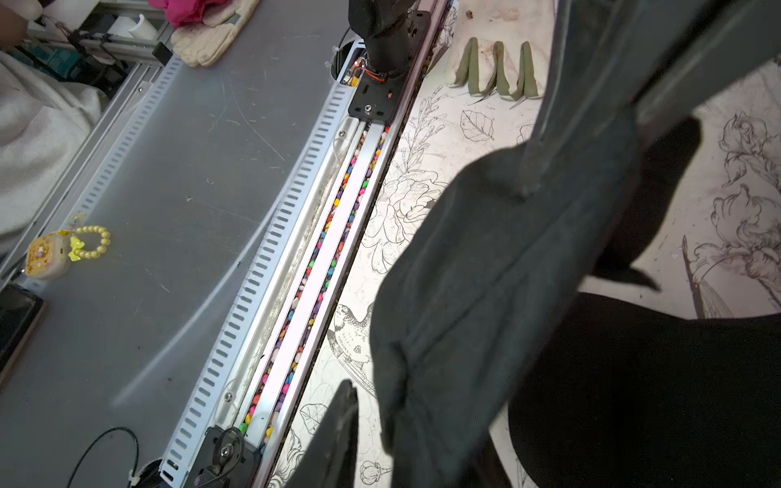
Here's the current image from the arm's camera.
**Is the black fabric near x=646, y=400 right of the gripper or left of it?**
right

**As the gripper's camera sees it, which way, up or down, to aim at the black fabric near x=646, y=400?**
down

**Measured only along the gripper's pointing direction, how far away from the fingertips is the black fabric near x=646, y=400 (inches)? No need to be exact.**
roughly 3 inches

